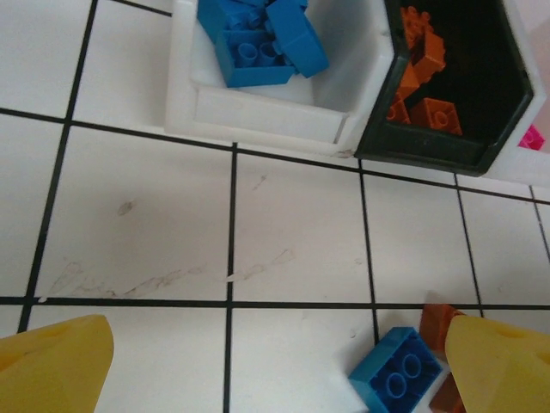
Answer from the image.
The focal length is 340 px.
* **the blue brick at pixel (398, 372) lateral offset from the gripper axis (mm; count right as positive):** 72
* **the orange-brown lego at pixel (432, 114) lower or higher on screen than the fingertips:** higher
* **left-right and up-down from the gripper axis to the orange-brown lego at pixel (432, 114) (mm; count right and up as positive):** [129, 18]
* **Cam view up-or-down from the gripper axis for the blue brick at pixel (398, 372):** down
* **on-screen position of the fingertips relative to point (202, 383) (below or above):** above
